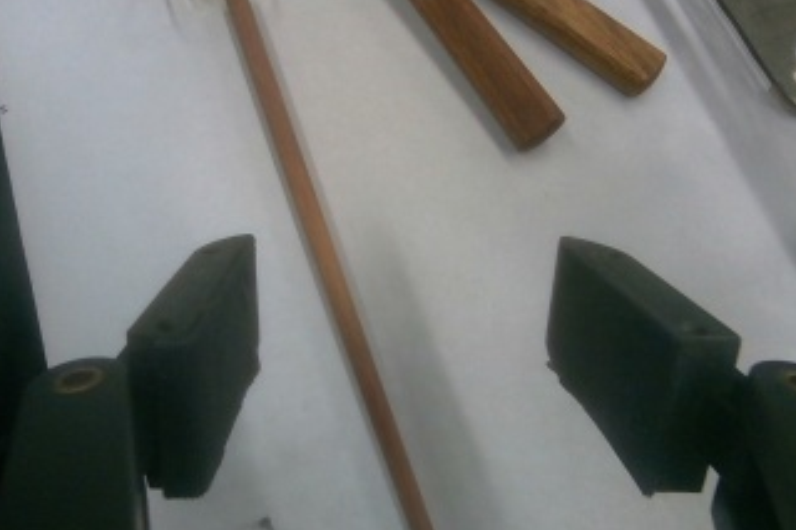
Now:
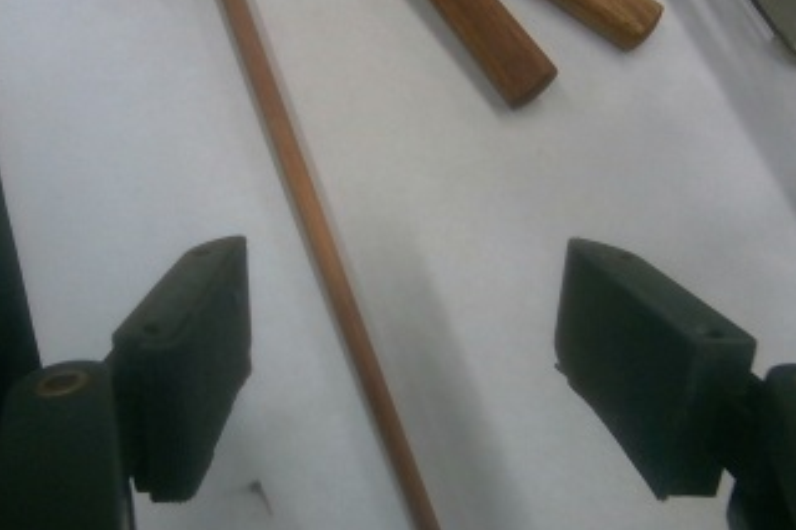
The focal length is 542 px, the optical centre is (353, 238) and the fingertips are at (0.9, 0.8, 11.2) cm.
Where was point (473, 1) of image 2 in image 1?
[485, 46]
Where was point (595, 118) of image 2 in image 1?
[601, 161]
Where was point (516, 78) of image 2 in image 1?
[525, 122]
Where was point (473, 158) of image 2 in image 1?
[482, 198]
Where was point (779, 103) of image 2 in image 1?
[777, 151]
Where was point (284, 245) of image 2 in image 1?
[288, 257]
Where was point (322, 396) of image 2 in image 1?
[329, 430]
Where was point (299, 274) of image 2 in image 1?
[302, 285]
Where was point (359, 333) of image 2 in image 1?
[361, 345]
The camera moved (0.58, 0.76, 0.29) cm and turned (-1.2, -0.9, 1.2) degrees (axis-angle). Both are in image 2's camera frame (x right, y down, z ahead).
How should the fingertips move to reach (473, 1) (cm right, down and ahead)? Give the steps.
Same point in image 1: (485, 46)
Lens distortion: small
Without the rotation = (485, 46) rotated by (1.2, 0.9, -1.2) degrees = (491, 29)
Shift in y = 29 - 1 = 28 px
Pixels from centre = 29 - 238 = -209 px
Depth = (focal length * move down - pixels from centre * move ahead) / shift = (542 * 0.76 - (-209) * 0.29) / 28 = (411.92 - (-60.61)) / 28 = 472.53 / 28 = 16.9 cm
Right of the camera = (x - centre x) * depth / focal length = (473 - 353) * 16.9 / 542 = 3.7 cm
Down from the camera = (y - centre y) * depth / focal length = (1 - 238) * 16.9 / 542 = -7.4 cm
From the fingertips = (right, down, depth) - fingertips = (3.7, -7.4, 16.9) - (0.9, 0.8, 11.2) = (2.8, -8.2, 5.7) cm
Between the fingers? no
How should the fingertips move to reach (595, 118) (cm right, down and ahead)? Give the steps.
Same point in image 1: (601, 161)
Lens distortion: small
Without the rotation = (601, 161) rotated by (1.2, 0.9, -1.2) degrees = (610, 143)
Shift in y = 143 - 118 = 25 px
Pixels from centre = 143 - 238 = -95 px
Depth = (focal length * move down - pixels from centre * move ahead) / shift = (542 * 0.76 - (-95) * 0.29) / 25 = (411.92 - (-27.55)) / 25 = 439.47 / 25 = 17.6 cm
Right of the camera = (x - centre x) * depth / focal length = (595 - 353) * 17.6 / 542 = 7.9 cm
Down from the camera = (y - centre y) * depth / focal length = (118 - 238) * 17.6 / 542 = -3.9 cm
From the fingertips = (right, down, depth) - fingertips = (7.9, -3.9, 17.6) - (0.9, 0.8, 11.2) = (7.0, -4.7, 6.4) cm
Between the fingers? no
